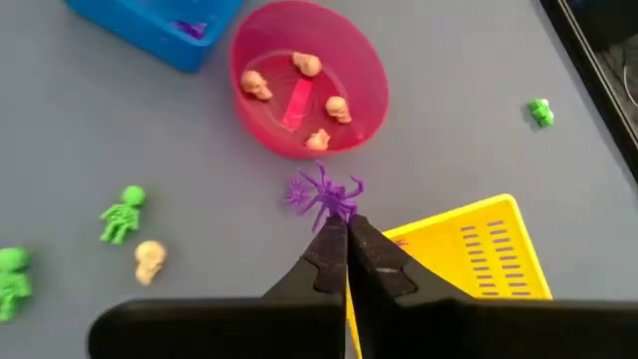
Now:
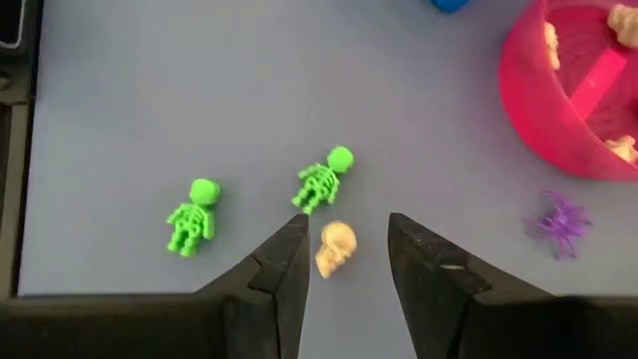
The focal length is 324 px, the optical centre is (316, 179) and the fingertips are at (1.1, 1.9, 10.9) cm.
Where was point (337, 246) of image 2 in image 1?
[149, 259]
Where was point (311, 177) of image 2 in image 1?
[112, 215]
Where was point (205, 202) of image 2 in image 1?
[12, 267]
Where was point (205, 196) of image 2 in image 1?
[11, 262]
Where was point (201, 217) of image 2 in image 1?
[12, 281]
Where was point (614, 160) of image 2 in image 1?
[310, 152]
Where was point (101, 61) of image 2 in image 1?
out of view
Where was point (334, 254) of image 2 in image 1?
[148, 265]
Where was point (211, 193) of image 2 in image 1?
[17, 258]
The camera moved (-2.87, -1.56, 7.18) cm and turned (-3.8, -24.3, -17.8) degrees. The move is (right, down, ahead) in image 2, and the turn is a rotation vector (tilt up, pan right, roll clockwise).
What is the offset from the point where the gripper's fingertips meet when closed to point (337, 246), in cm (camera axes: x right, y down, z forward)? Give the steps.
Match in image 1: (149, 259)
Lens distortion: small
With the camera's turn undone = (149, 259) rotated by (3.8, 24.3, 17.8) degrees = (287, 201)
Disparity in x = 287 - 337 = -50 px
Pixels from centre = 287 - 316 = -29 px
Depth = (focal length * move right - pixels from centre * move ahead) / disparity = (324 * (-2.87) - (-29) * 7.18) / (-50) = (-929.88 - (-208.22)) / (-50) = -721.66 / (-50) = 14.4 cm
Right of the camera = (x - centre x) * depth / focal length = (337 - 316) * 14.4 / 324 = 0.9 cm
Down from the camera = (y - centre y) * depth / focal length = (246 - 179) * 14.4 / 324 = 3.0 cm
From the fingertips = (right, down, depth) - fingertips = (0.9, 3.0, 14.4) - (1.1, 1.9, 10.9) = (-0.2, 1.1, 3.5) cm
Between the fingers? no
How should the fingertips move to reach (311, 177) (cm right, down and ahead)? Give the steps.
Match in image 1: (112, 215)
Lens distortion: small
With the camera's turn undone = (112, 215) rotated by (3.8, 24.3, 17.8) degrees = (271, 155)
Disparity in x = 271 - 311 = -40 px
Pixels from centre = 271 - 316 = -45 px
Depth = (focal length * move right - pixels from centre * move ahead) / disparity = (324 * (-2.87) - (-45) * 7.18) / (-40) = (-929.88 - (-323.1)) / (-40) = -606.78 / (-40) = 15.2 cm
Right of the camera = (x - centre x) * depth / focal length = (311 - 316) * 15.2 / 324 = -0.2 cm
Down from the camera = (y - centre y) * depth / focal length = (177 - 179) * 15.2 / 324 = -0.1 cm
From the fingertips = (right, down, depth) - fingertips = (-0.2, -0.1, 15.2) - (1.1, 1.9, 10.9) = (-1.3, -2.0, 4.3) cm
Between the fingers? no
